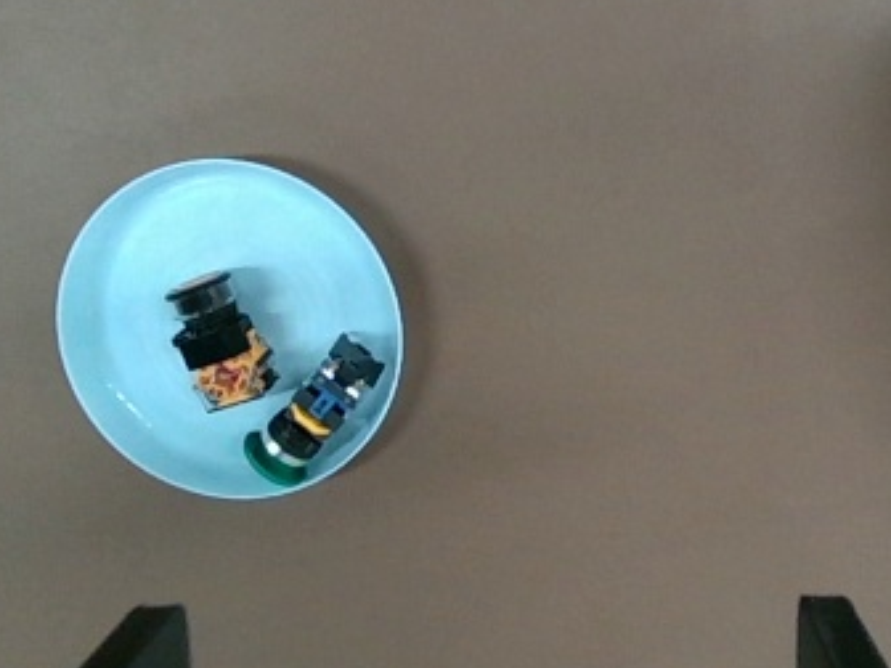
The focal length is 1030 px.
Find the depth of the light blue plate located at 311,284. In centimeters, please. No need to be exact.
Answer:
I'd say 55 cm.
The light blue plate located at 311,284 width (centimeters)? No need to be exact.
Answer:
Probably around 18 cm.
